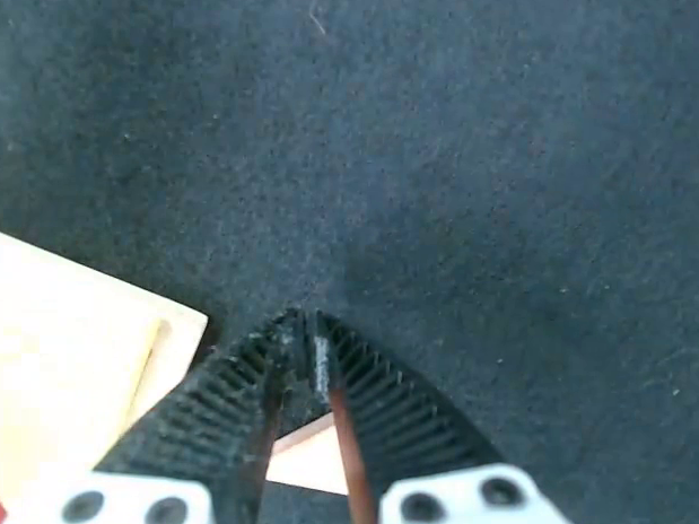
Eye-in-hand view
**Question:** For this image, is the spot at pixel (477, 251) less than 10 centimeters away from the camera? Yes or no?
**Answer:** No.

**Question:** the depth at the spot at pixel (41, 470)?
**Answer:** 14.6 centimeters.

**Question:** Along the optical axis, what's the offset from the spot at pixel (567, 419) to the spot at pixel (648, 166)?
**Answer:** -2.3 centimeters.

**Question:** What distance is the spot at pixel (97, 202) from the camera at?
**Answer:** 12.6 centimeters.

